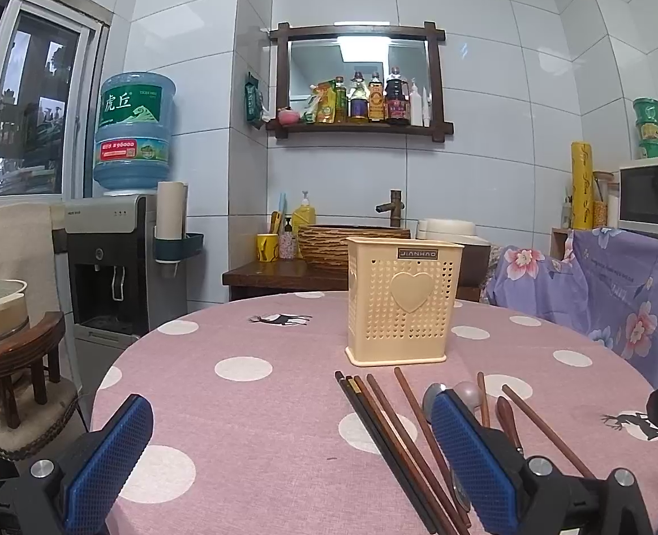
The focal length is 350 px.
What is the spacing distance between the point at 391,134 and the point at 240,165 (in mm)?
640

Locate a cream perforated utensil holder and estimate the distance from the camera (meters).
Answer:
(403, 302), 0.413 meters

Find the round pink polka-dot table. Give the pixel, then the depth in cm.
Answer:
[256, 458], 23.5 cm

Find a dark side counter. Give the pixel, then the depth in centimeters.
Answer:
[268, 275], 104.2 centimeters

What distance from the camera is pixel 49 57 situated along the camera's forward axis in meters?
0.75

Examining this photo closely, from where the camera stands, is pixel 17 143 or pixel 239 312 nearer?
pixel 239 312

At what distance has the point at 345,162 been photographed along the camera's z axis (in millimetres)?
1411

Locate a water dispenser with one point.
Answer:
[121,260]

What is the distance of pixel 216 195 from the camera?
3.569 ft

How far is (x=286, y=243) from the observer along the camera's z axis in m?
1.34

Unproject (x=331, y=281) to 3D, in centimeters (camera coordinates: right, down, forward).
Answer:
(0.7, 4.1, 101.1)

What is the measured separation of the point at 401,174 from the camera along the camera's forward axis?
138.9 cm

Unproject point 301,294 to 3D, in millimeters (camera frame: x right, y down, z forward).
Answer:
(-61, 61, 786)

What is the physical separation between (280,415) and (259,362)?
0.420 feet

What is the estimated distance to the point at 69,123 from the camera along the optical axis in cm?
87.1

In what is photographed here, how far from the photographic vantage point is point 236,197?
115.4cm

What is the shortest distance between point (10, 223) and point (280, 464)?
1.01 metres

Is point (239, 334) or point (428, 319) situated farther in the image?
point (239, 334)

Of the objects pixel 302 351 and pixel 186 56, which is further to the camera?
pixel 186 56

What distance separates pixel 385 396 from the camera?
0.35m

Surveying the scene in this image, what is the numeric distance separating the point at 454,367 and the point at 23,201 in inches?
47.27
